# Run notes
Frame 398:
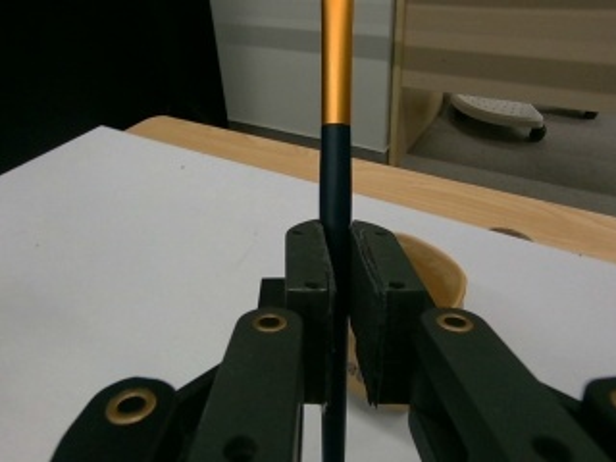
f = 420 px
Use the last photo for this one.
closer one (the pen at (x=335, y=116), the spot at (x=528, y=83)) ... the pen at (x=335, y=116)
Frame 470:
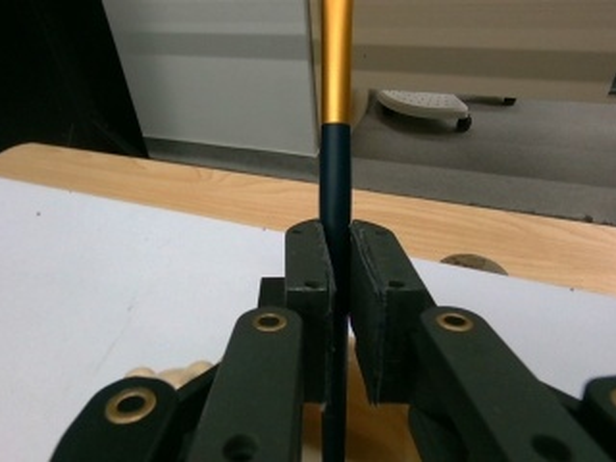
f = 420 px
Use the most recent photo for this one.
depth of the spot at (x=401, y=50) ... 123.2 cm
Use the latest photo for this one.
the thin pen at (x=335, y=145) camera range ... 8.7 cm
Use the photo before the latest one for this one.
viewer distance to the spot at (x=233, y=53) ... 163.0 cm
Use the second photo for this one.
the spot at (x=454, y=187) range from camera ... 142.2 cm
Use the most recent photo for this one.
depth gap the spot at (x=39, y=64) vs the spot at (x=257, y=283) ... 86.0 cm
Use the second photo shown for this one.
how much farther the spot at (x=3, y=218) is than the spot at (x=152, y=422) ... 29.9 cm
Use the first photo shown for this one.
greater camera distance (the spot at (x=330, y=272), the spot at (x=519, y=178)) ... the spot at (x=519, y=178)
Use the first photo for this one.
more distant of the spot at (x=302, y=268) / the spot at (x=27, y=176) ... the spot at (x=27, y=176)
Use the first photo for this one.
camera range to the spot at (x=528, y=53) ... 121.2 cm
